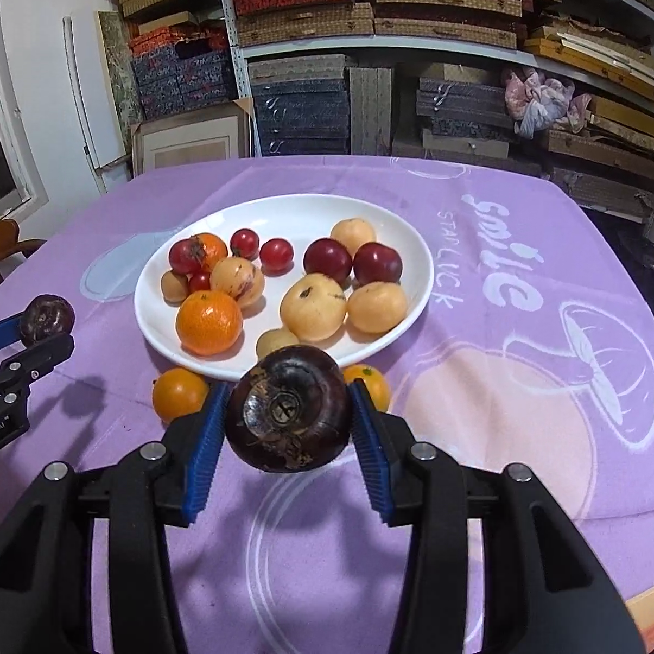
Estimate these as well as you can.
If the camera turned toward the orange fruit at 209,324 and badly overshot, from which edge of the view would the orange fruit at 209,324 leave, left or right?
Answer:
right
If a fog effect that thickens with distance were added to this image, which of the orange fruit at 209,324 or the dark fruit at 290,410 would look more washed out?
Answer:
the orange fruit
